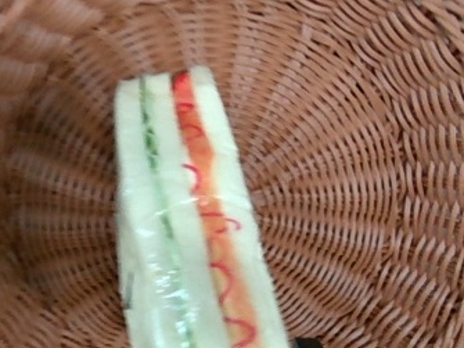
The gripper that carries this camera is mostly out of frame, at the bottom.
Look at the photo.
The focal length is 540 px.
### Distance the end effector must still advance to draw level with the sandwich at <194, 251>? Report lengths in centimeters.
4.8cm along the approach axis.

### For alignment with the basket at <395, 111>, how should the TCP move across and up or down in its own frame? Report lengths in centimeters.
Move the gripper 13.1cm to the right and 6.4cm up.

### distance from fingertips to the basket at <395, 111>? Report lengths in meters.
I estimate 0.199m.

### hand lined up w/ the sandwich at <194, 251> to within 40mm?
yes

